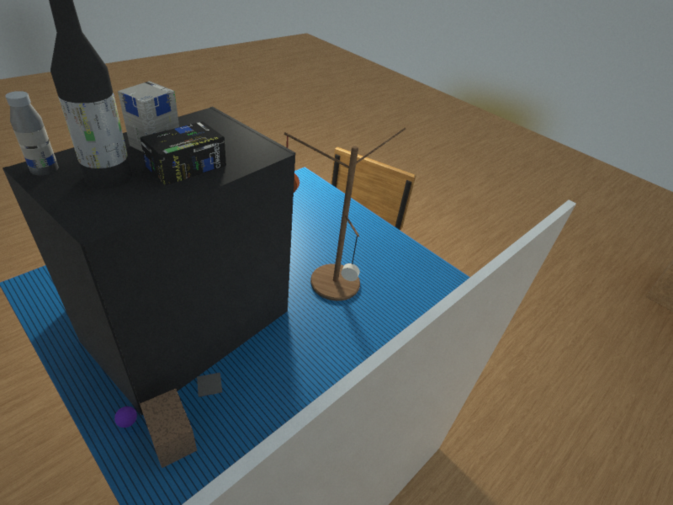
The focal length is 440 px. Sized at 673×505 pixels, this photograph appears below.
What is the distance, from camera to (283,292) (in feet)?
3.796

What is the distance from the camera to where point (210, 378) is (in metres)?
1.045

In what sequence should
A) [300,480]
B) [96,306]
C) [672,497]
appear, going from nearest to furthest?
1. [300,480]
2. [96,306]
3. [672,497]

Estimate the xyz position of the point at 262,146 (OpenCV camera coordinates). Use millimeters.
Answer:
(-153, -219, 917)

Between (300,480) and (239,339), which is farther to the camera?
(239,339)

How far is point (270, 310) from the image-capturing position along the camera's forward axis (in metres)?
1.153

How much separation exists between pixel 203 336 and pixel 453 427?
4.856 ft

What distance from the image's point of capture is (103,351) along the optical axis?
0.916 metres

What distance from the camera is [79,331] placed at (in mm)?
1011

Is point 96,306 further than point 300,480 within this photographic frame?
Yes

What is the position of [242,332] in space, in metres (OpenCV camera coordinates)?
(-0.234, 0.198, 1.102)

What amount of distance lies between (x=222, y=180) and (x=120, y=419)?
0.543 meters

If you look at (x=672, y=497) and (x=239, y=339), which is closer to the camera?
(x=239, y=339)

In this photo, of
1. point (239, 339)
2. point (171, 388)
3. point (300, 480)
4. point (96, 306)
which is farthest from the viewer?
point (239, 339)

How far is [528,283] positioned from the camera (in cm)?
123.7

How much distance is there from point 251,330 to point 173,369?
0.742ft

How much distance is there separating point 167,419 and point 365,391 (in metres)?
0.430

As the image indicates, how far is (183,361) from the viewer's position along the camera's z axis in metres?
0.975

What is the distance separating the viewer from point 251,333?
1141 millimetres

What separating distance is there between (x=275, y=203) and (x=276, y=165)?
92mm

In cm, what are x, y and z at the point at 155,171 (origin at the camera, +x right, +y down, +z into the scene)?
(-32.3, -14.4, 78.6)

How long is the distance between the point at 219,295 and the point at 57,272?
1.016ft

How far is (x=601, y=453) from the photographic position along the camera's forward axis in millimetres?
2019
